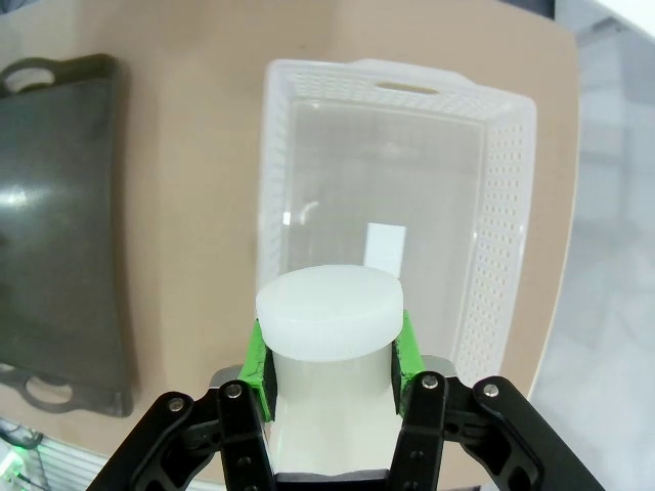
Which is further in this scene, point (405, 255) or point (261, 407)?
point (405, 255)

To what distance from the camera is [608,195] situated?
699mm

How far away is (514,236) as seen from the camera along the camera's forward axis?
28.0 centimetres

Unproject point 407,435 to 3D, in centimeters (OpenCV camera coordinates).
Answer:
(2.0, 4.6, 8.6)

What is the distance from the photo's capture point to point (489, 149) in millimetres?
320

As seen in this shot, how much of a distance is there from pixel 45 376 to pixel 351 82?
489 millimetres

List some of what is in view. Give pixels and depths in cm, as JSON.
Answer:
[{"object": "small white slip", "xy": [386, 249], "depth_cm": 34.5}]

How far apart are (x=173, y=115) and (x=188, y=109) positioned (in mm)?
16

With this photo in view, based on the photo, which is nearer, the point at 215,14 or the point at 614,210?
the point at 215,14

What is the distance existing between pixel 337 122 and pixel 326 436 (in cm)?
26.9

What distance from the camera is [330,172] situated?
32.8 centimetres

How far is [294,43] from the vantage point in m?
0.303

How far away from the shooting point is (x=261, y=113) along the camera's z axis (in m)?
0.315

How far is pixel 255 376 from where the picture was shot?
0.386ft

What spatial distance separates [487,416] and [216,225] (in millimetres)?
293

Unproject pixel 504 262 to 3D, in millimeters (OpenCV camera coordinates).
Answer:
(151, 5, 295)

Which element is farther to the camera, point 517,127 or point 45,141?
point 45,141

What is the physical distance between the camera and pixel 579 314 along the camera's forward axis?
36.72 inches
